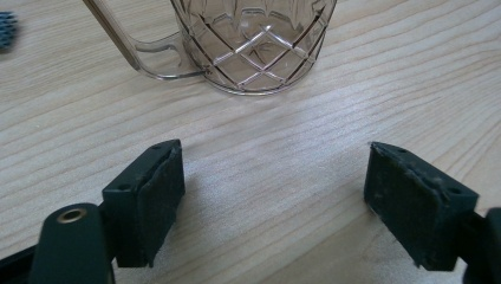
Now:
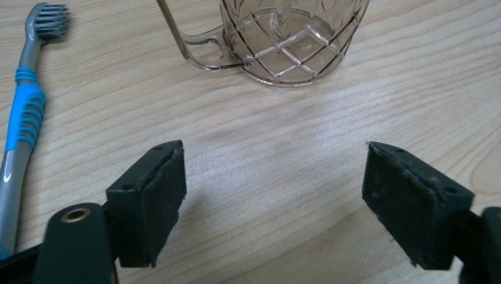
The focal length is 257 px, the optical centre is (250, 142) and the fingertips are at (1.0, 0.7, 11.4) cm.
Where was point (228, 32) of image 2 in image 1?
[184, 38]
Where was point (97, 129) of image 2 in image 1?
[38, 150]
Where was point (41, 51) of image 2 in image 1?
out of view
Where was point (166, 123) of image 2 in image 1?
[117, 141]
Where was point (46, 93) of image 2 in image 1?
out of view
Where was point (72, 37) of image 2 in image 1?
[19, 47]
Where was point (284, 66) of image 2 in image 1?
[247, 74]
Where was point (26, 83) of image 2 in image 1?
out of view
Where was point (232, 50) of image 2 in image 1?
[191, 57]
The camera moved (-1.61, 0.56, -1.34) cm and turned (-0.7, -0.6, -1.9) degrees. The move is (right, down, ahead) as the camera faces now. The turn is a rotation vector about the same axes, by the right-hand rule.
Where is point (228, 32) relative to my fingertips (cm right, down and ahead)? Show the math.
Match in image 1: (184, 38)
Lens distortion: small
Without the rotation = (184, 38) rotated by (0.7, 0.6, 1.9) degrees = (190, 33)
Disparity in x = 190 - 228 = -38 px
Pixels from centre = 190 - 250 = -60 px
Depth = (focal length * move right - pixels from centre * move ahead) / disparity = (257 * (-1.61) - (-60) * (-1.34)) / (-38) = (-413.77 - 80.4) / (-38) = -494.17 / (-38) = 13.0 cm
Right of the camera = (x - centre x) * depth / focal length = (228 - 250) * 13.0 / 257 = -1.1 cm
Down from the camera = (y - centre y) * depth / focal length = (32 - 142) * 13.0 / 257 = -5.6 cm
Offset = (right, down, depth) - fingertips = (-1.1, -5.6, 13.0) - (1.0, 0.7, 11.4) = (-2.1, -6.3, 1.6) cm
Between the fingers? no
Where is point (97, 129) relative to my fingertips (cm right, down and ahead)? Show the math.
Match in image 1: (38, 150)
Lens distortion: small
Without the rotation = (38, 150) rotated by (0.7, 0.6, 1.9) degrees = (42, 140)
Disparity in x = 42 - 97 = -55 px
Pixels from centre = 42 - 250 = -208 px
Depth = (focal length * move right - pixels from centre * move ahead) / disparity = (257 * (-1.61) - (-208) * (-1.34)) / (-55) = (-413.77 - 278.72) / (-55) = -692.49 / (-55) = 12.6 cm
Right of the camera = (x - centre x) * depth / focal length = (97 - 250) * 12.6 / 257 = -7.5 cm
Down from the camera = (y - centre y) * depth / focal length = (129 - 142) * 12.6 / 257 = -0.6 cm
Offset = (right, down, depth) - fingertips = (-7.5, -0.6, 12.6) - (1.0, 0.7, 11.4) = (-8.5, -1.3, 1.2) cm
Between the fingers? no
